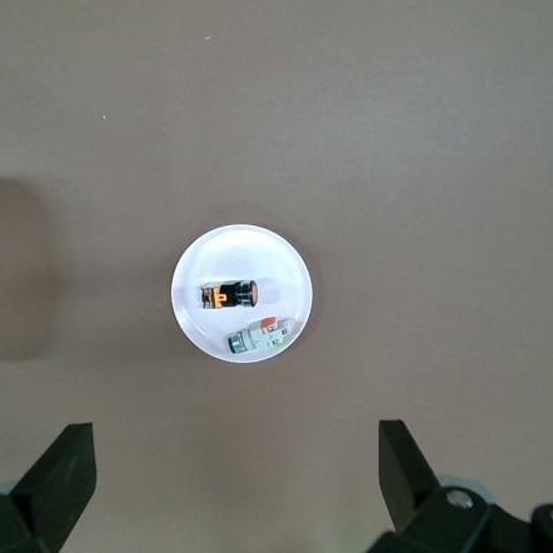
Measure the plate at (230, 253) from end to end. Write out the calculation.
Physical size ≈ 18.5 cm
Edges: (172, 293), (312, 293)
Size in the image = 312 − 172 = 140 px
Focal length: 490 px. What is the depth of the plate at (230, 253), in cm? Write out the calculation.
Depth = focal length × physical size ÷ size in the image = 490 × 18.5 ÷ 140 = 64.8 cm
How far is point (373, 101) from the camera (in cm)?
61.0
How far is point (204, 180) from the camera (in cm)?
63.5
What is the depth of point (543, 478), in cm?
66.5
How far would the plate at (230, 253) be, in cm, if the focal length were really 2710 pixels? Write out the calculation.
Depth = focal length × physical size ÷ size in the image = 2710 × 18.5 ÷ 140 = 358.1 cm
